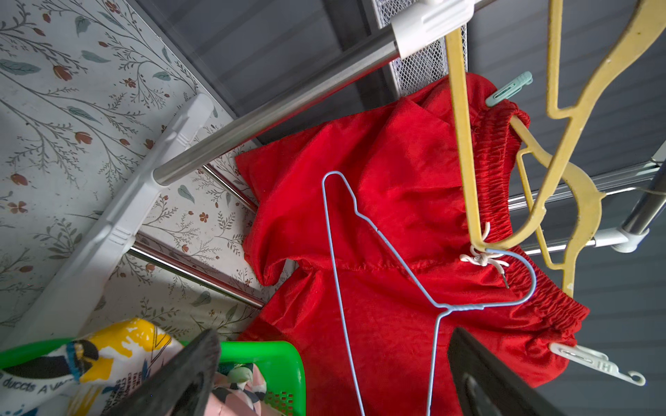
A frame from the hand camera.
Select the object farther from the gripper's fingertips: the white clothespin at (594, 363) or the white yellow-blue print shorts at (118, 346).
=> white clothespin
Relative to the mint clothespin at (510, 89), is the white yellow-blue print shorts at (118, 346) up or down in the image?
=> down
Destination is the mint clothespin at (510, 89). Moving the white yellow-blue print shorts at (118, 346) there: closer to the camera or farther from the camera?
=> farther
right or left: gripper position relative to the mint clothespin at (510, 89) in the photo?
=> left
